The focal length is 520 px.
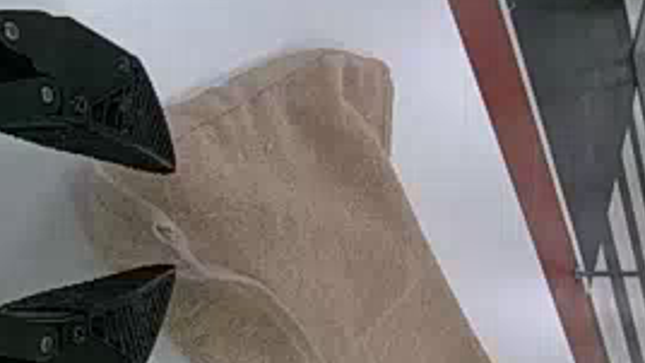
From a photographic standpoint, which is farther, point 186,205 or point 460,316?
point 460,316

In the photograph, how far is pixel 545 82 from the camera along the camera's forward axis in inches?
130.77

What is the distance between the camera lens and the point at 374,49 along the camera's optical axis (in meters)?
0.452

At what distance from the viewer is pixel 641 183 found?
18.140 feet

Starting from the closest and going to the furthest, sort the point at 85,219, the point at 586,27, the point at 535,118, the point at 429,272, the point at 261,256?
the point at 85,219, the point at 261,256, the point at 429,272, the point at 535,118, the point at 586,27

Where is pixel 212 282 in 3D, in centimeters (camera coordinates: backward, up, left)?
(-31.3, -6.1, 6.5)

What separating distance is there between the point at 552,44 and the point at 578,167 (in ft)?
3.000

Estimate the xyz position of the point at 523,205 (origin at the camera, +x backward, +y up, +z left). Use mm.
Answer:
(-2813, -133, -1110)

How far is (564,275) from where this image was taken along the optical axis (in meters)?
3.251

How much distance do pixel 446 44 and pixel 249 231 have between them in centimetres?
30.7

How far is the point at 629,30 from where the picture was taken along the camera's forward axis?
5878 millimetres

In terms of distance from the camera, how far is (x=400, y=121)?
0.469 meters

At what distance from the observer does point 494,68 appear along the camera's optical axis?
267.7 centimetres

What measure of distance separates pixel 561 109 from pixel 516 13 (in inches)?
35.41

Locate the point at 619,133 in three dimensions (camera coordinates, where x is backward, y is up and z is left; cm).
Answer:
(-496.1, 47.5, -291.0)

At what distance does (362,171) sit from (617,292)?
15.787 ft

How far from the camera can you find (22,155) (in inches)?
10.41

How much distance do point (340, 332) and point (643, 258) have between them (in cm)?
601.3

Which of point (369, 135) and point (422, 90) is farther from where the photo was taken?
point (422, 90)

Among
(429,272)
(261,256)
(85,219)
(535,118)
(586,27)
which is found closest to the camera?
(85,219)

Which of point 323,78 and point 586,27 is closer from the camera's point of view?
point 323,78

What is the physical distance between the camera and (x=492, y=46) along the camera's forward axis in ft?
8.813

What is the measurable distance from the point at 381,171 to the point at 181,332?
19.4 centimetres
